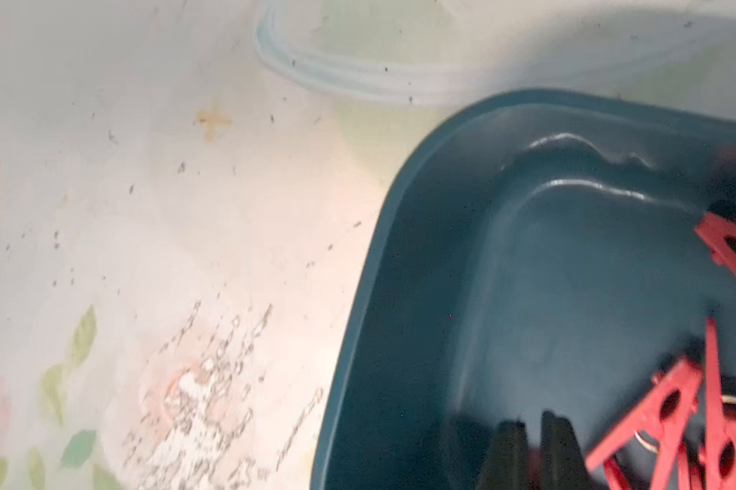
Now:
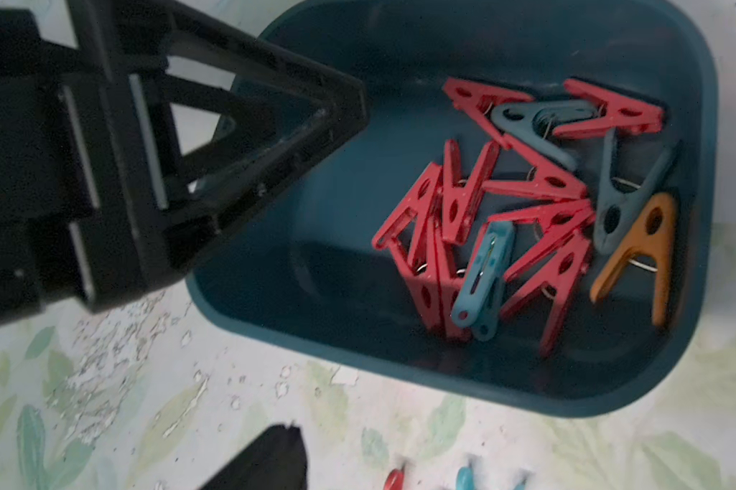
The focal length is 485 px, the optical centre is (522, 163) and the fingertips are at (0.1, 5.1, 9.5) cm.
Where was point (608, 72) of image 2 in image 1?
out of view
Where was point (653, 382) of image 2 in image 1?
out of view
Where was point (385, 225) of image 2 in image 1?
[604, 447]
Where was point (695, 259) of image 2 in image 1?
out of view
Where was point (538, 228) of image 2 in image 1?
out of view
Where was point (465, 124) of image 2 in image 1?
[731, 290]
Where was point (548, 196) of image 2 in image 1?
out of view
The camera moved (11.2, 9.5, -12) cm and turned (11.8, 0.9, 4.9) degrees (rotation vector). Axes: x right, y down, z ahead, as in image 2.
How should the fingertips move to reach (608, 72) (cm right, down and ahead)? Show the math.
Match in image 1: out of view, so can't triangulate
Estimated depth ≈ 26.6 cm
Right of the camera ≈ 4.7 cm
Down from the camera ≈ -4.6 cm
Offset = (right, down, depth) - fingertips = (4.7, -4.6, 26.6) - (0.1, 5.1, 9.5) = (4.6, -9.7, 17.1) cm
Would closing now pinch that exact spot? no
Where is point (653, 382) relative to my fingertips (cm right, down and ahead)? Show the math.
Match in image 1: out of view, so can't triangulate
Estimated depth ≈ 16.4 cm
Right of the camera ≈ 4.4 cm
Down from the camera ≈ 6.9 cm
Offset = (right, down, depth) - fingertips = (4.4, 6.9, 16.4) - (0.1, 5.1, 9.5) = (4.3, 1.8, 6.9) cm
Would closing now pinch that exact spot? no
